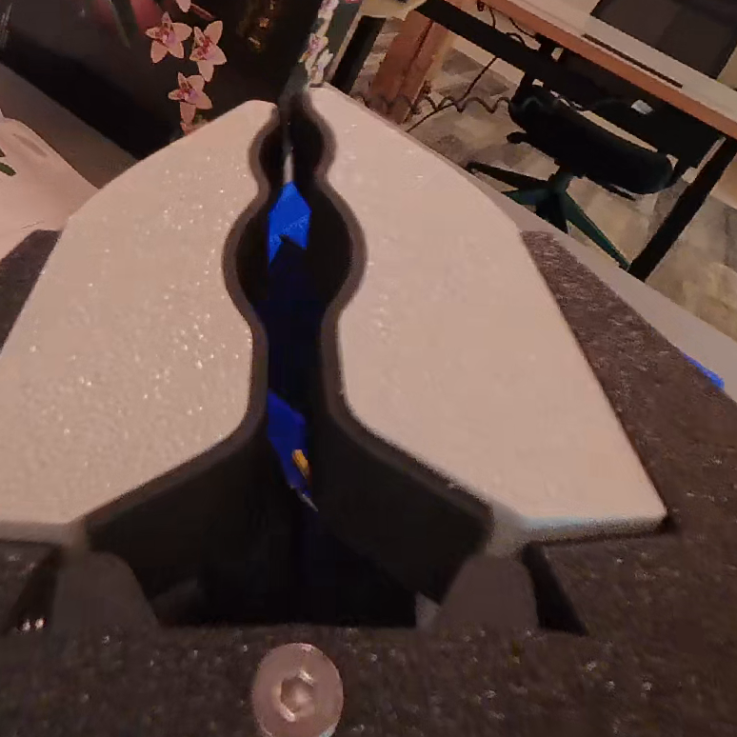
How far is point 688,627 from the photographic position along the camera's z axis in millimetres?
66

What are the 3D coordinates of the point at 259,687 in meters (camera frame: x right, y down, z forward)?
(-0.008, 0.019, 0.057)

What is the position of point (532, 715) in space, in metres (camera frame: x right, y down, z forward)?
(0.010, 0.020, 0.057)

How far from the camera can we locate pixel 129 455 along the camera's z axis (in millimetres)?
71

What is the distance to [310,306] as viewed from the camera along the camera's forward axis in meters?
0.350

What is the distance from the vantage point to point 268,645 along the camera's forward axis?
0.058 meters

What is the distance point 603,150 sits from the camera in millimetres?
2130

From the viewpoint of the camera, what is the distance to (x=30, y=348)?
3.06 inches

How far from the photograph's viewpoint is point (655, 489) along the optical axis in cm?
7.3

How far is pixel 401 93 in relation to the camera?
9.538ft

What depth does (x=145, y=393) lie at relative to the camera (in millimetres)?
75
